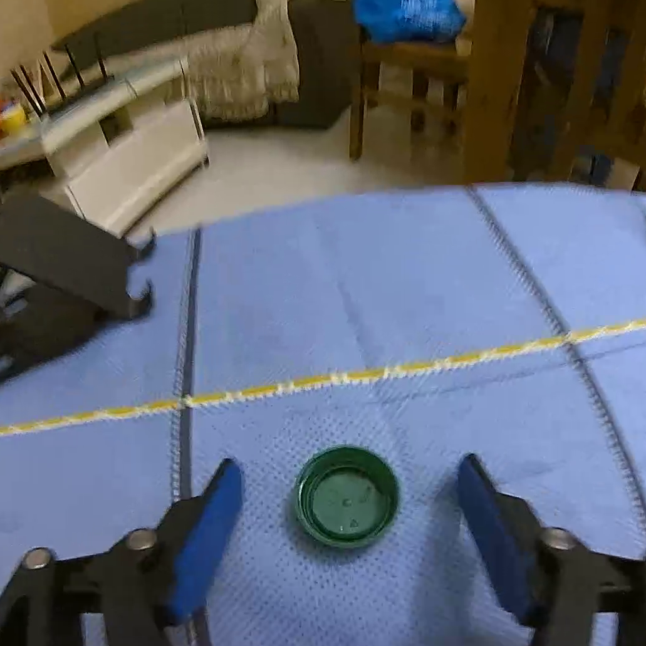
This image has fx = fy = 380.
foreground pick, the black folding stand seen at [78, 266] vs the green bottle cap = green bottle cap
the green bottle cap est. width (mm) = 33
lens-to-blue cloth seen at [391, 642] distance (mm) = 97
